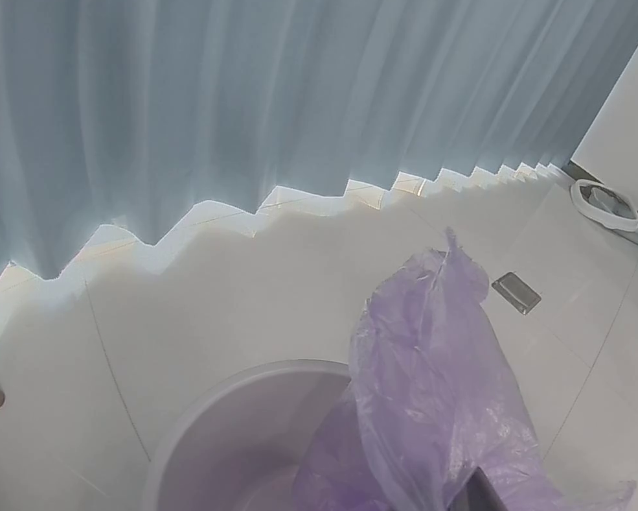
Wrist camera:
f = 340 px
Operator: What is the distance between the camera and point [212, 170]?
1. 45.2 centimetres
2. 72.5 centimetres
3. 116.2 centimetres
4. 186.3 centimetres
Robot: 2
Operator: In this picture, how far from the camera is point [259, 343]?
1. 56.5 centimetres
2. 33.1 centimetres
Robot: 1
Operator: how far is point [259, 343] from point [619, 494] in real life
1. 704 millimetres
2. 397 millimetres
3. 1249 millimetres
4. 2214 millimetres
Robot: 1
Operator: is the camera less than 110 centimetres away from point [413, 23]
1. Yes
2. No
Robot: 1
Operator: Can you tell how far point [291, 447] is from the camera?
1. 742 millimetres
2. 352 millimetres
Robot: 2
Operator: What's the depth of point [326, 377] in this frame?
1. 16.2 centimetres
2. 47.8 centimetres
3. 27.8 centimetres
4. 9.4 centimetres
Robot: 3
